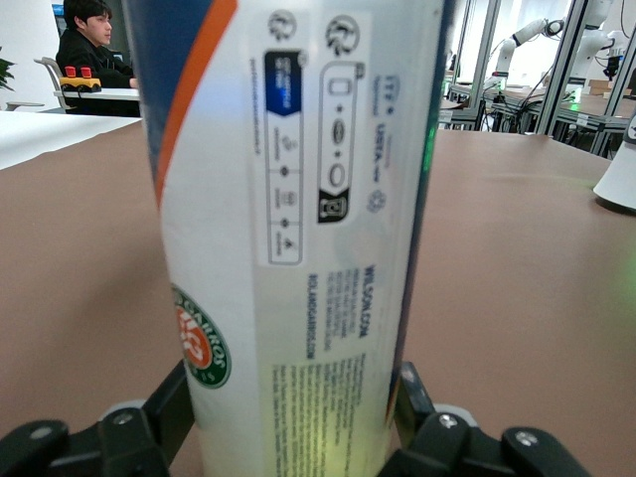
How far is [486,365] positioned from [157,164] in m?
0.253

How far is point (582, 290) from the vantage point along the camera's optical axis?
34.9 centimetres

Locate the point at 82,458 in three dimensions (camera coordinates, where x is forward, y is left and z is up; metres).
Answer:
(0.101, 0.063, -0.057)

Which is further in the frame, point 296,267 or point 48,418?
point 48,418

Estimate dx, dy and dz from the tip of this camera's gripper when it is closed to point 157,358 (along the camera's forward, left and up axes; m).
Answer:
(0.088, 0.097, -0.014)

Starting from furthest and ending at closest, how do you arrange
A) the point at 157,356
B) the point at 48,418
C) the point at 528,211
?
the point at 528,211 > the point at 157,356 > the point at 48,418

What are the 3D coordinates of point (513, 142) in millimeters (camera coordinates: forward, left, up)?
(961, -483, 252)

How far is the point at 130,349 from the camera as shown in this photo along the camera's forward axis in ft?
0.849

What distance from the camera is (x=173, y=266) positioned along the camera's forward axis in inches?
3.57

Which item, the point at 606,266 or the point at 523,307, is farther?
the point at 606,266

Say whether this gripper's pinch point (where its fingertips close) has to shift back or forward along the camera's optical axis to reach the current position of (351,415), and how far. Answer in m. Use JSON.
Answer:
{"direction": "back", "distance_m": 0.057}

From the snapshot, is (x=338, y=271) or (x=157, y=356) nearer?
(x=338, y=271)

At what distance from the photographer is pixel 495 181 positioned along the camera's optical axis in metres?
0.649

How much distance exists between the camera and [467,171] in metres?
0.695

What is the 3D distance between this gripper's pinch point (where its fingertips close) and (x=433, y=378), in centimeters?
12.0

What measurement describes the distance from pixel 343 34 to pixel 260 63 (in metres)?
0.014

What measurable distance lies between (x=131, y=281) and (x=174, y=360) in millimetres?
115

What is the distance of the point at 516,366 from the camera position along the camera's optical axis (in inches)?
10.23

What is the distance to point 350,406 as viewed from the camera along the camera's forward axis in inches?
4.13

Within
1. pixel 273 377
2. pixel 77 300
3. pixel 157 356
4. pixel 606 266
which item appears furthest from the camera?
pixel 606 266

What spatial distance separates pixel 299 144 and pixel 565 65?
4.050ft

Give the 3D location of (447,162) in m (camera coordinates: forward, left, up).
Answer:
(0.749, -0.247, 0.157)

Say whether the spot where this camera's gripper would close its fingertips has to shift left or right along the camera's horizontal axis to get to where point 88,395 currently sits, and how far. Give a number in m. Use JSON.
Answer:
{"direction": "left", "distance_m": 0.125}

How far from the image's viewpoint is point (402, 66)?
0.067 m

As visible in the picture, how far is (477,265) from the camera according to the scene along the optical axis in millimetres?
382

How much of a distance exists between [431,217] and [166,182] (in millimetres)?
452

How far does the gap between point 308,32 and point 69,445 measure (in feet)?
0.386
